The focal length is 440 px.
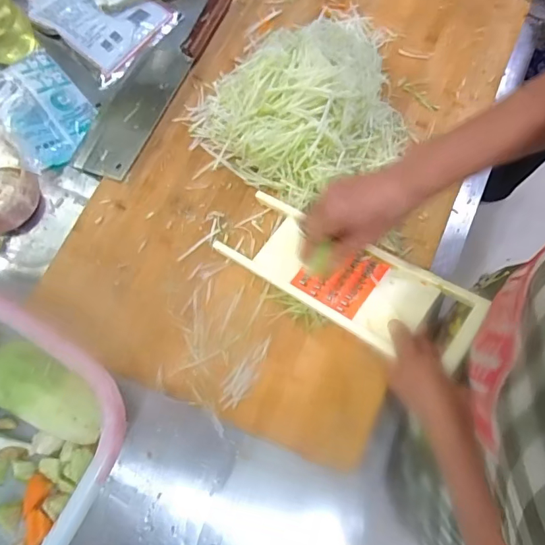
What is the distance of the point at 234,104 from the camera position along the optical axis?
624 mm

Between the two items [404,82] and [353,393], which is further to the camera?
[404,82]

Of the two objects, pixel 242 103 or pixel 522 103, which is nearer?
pixel 522 103

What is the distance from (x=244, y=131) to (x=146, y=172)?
14.8cm

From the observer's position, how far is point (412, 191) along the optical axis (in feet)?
1.272

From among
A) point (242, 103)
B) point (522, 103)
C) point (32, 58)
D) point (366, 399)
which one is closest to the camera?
point (522, 103)

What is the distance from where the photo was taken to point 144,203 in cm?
61.8

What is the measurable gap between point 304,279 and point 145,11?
0.508 meters

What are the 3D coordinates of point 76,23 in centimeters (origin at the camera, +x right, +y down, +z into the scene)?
(-29.2, -37.3, 70.0)

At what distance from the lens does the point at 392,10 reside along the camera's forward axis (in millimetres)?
684

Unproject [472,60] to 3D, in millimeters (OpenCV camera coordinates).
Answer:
(304, -319, 652)

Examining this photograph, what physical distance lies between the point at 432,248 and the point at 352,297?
7.21 inches

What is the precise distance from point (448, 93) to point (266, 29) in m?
0.288

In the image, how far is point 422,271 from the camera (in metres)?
0.463

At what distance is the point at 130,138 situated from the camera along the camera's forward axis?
2.121 feet

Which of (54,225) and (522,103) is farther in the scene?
(54,225)

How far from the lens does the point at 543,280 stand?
0.236m

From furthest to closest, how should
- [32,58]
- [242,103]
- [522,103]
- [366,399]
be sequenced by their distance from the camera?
[32,58]
[242,103]
[366,399]
[522,103]

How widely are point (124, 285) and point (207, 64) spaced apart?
34.9cm

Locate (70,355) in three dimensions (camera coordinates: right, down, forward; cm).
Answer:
(-20.7, 8.7, 47.4)

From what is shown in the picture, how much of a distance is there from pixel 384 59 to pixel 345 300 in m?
0.400

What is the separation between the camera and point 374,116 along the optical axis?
594 millimetres

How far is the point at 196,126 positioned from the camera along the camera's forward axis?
0.641m
